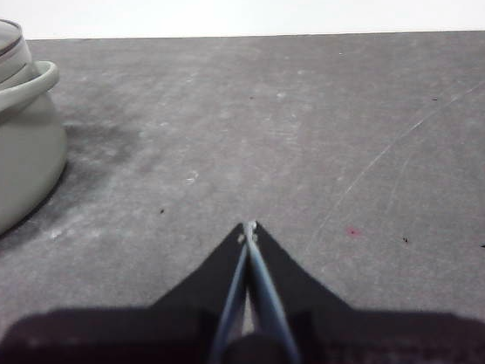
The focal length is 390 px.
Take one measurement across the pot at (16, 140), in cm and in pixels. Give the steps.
Physical size ≈ 17.0 cm
Edge pixels: (14, 24), (14, 223)
Size in the image = 223 - 24 = 199 px
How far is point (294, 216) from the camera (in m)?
0.32
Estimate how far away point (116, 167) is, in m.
0.41
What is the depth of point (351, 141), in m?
0.41
